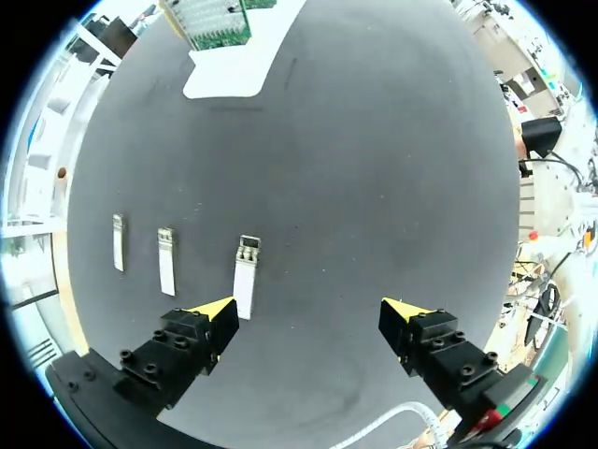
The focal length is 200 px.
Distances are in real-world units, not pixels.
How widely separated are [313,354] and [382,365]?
0.236 ft

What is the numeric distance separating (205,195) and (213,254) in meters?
0.047

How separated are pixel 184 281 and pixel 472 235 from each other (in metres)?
0.272

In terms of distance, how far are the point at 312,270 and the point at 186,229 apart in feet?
0.346

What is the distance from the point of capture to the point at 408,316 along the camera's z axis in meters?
0.067

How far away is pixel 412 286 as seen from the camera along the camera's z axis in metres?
0.146

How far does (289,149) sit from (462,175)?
0.551ft

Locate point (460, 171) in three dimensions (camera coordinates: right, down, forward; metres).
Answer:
(0.149, -0.056, 0.145)

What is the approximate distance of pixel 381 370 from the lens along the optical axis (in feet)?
0.483

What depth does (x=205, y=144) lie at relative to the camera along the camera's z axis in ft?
0.444

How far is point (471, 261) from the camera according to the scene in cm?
14.9

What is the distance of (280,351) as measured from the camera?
142 millimetres

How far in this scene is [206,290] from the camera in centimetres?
13.8

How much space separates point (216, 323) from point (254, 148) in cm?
12.1

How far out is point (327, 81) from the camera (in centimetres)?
13.7

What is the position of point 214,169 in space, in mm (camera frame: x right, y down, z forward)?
(-73, -46, 136)

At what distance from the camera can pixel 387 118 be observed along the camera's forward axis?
14.1 centimetres

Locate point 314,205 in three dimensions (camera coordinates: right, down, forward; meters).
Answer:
(0.004, -0.017, 0.141)
